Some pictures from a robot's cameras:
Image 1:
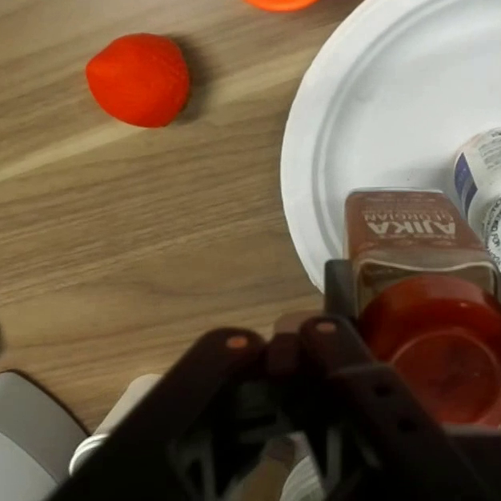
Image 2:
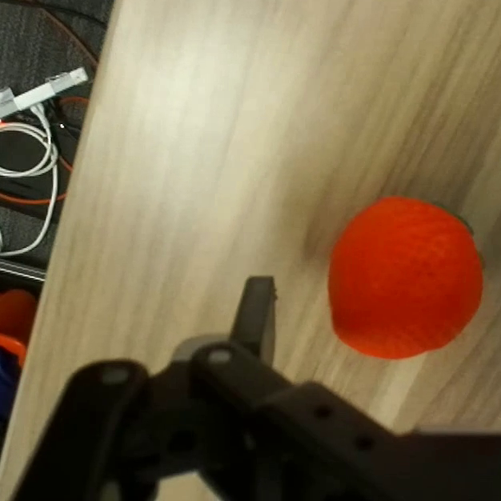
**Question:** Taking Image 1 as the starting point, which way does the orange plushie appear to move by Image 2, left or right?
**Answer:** Right

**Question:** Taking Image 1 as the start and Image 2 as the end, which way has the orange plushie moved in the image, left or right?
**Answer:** Right

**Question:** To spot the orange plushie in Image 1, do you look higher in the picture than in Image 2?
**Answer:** Yes

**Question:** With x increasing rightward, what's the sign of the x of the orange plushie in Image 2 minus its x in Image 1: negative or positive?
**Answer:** Positive

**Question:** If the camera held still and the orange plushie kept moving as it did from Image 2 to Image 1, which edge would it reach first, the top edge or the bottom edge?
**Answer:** The top edge

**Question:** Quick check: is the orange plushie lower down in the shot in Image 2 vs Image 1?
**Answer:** Yes

